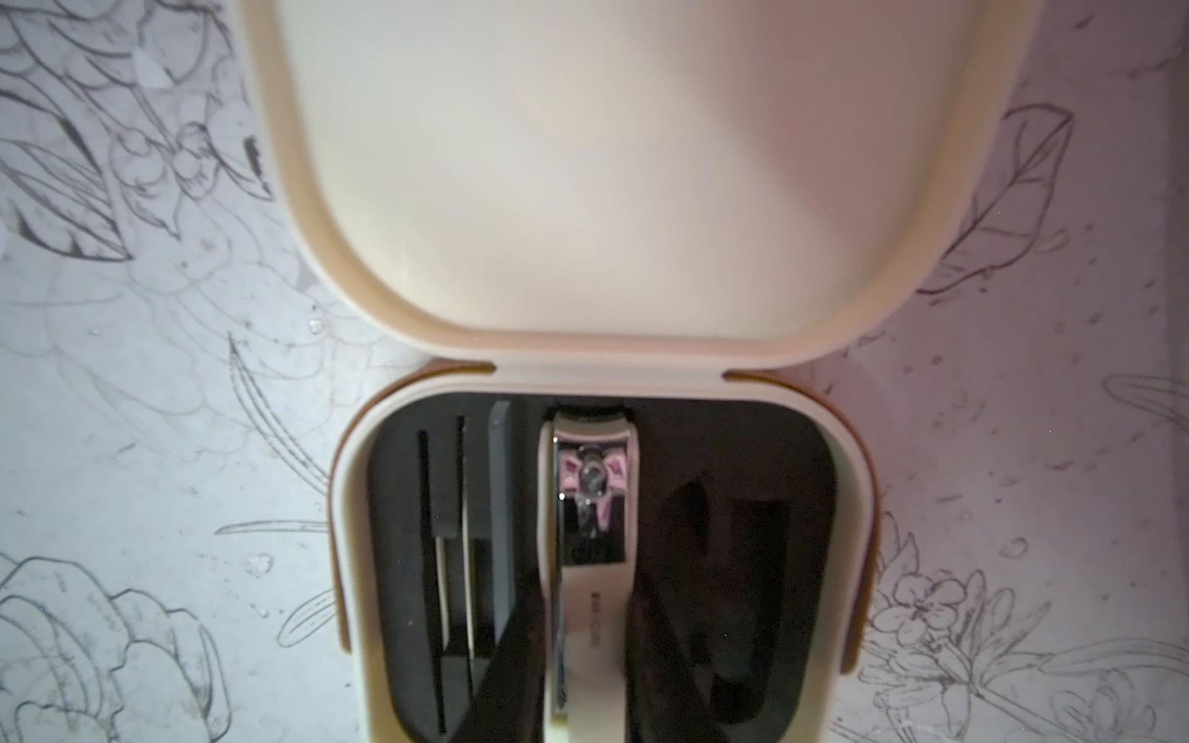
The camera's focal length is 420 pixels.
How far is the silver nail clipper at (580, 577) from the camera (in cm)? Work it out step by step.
Actual size ≈ 1.9 cm
Endpoints: (541, 577), (632, 579)
Apparent size = √((632 - 541)² + (579 - 577)²) = 91 px
Depth = focal length × actual size / apparent size = 420 × 1.9 / 91 = 8.8 cm
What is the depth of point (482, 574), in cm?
9.6
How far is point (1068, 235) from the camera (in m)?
0.09
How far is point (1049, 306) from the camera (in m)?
0.09
